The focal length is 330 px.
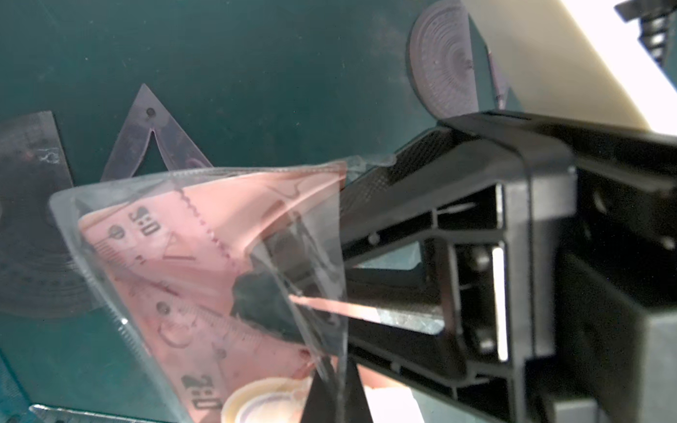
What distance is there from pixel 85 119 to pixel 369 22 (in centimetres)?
18.2

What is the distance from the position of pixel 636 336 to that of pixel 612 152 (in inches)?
1.69

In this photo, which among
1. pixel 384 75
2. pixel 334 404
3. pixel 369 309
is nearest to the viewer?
pixel 334 404

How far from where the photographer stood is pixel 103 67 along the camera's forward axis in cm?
17.1

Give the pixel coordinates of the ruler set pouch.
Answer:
(187, 266)

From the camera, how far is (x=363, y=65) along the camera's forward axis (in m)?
0.221

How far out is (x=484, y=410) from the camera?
102 millimetres

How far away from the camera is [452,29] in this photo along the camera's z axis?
0.246 metres

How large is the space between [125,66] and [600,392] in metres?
0.230

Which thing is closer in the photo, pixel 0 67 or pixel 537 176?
pixel 537 176

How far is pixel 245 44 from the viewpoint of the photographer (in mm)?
196

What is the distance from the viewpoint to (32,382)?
6.24 inches

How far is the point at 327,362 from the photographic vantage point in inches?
3.55

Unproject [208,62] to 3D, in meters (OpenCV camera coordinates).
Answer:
(-0.077, -0.083, 0.189)

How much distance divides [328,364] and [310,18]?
0.652 ft

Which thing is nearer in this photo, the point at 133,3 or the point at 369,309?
the point at 369,309

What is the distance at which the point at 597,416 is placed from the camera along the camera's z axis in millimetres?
79

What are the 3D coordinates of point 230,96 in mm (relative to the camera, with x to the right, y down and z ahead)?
(-64, -65, 192)
